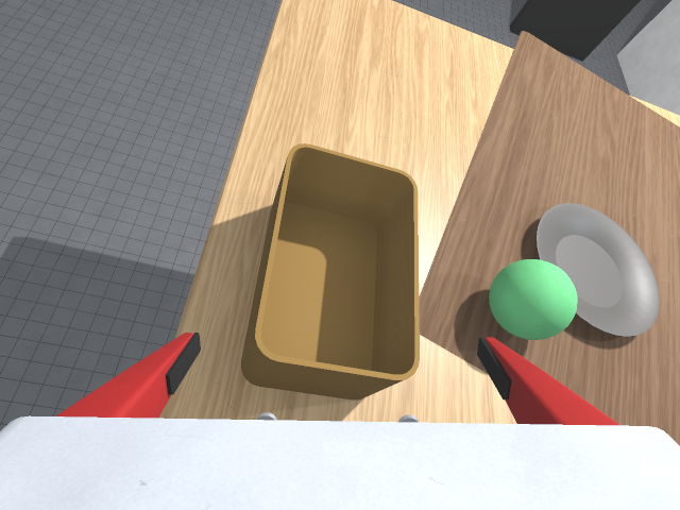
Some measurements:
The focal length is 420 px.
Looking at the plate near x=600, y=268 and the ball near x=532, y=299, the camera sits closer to the ball.
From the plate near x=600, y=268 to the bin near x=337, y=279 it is 29 centimetres.
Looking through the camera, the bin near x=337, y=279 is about 34 centimetres away.
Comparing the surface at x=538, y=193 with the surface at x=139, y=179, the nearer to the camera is the surface at x=538, y=193.
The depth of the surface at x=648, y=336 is 42 centimetres.
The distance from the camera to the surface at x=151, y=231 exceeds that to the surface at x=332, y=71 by 60 centimetres.
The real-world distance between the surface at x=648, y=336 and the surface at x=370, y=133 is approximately 34 centimetres.
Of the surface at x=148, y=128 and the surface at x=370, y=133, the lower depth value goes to the surface at x=370, y=133.
